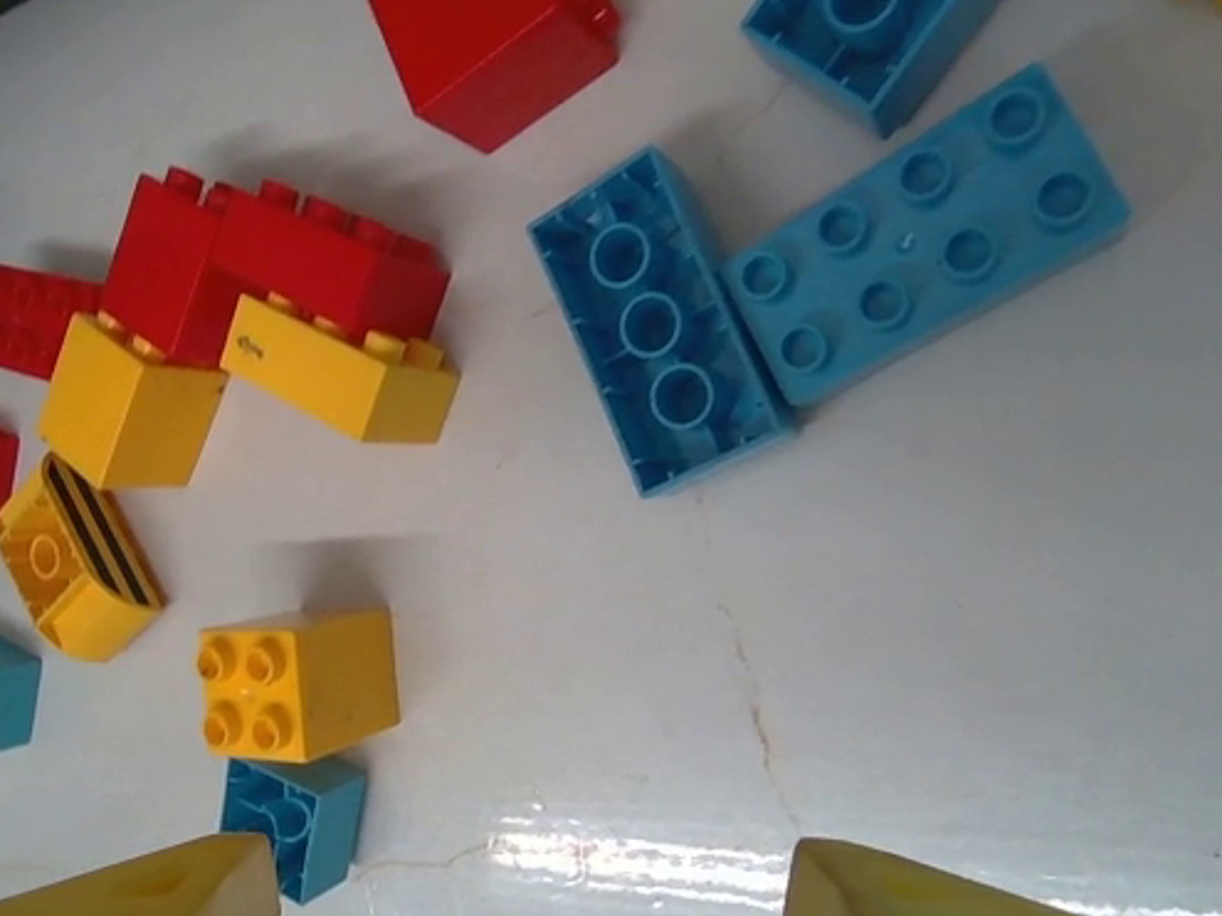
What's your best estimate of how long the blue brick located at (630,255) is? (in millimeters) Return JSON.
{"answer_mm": 63}

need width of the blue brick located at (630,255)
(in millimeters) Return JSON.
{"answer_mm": 31}

